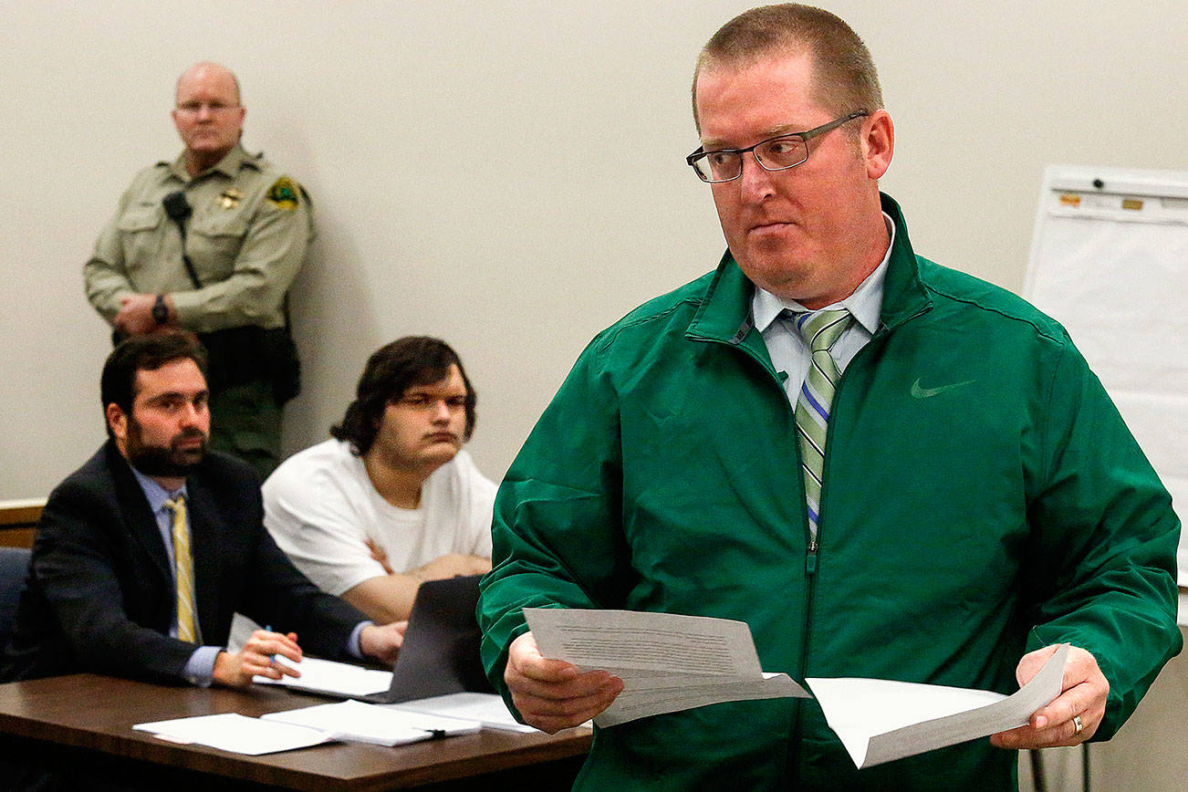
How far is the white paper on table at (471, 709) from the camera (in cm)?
533.2
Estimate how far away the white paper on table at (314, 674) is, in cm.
576.2
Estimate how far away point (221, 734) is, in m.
4.785
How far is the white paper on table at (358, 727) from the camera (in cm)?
499.2
